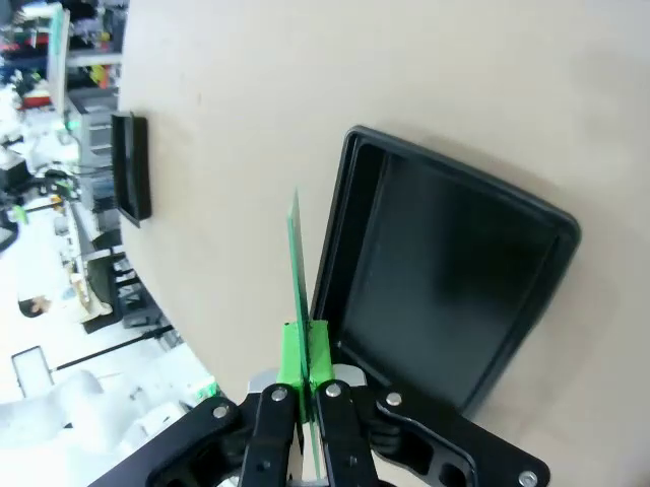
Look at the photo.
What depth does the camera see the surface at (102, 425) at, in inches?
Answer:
I'd say 24.6 inches.
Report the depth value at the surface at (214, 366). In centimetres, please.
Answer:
It's 51.4 centimetres away.
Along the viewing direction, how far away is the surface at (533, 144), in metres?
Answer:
Roughly 0.161 metres from the viewpoint.
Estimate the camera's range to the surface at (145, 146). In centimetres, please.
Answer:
I'd say 50.7 centimetres.
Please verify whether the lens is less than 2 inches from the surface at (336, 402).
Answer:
no
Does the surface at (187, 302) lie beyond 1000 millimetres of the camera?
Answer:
no
